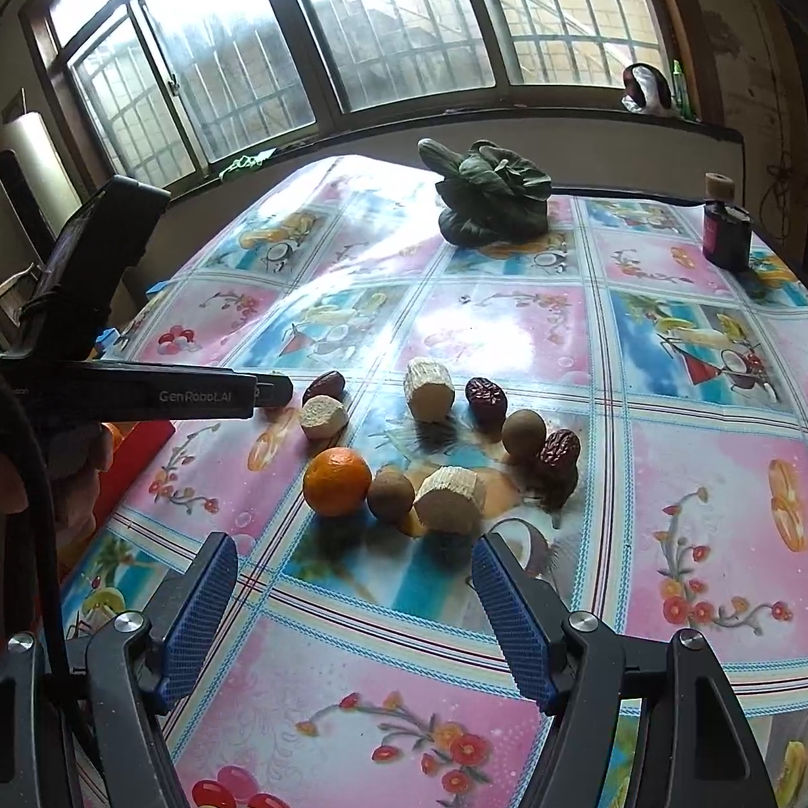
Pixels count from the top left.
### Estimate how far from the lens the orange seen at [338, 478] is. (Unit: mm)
roughly 179 mm

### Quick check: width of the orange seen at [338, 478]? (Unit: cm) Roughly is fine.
roughly 3 cm

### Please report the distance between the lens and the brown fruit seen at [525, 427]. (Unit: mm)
roughly 175 mm

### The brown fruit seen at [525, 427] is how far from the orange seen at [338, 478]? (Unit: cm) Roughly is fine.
roughly 9 cm

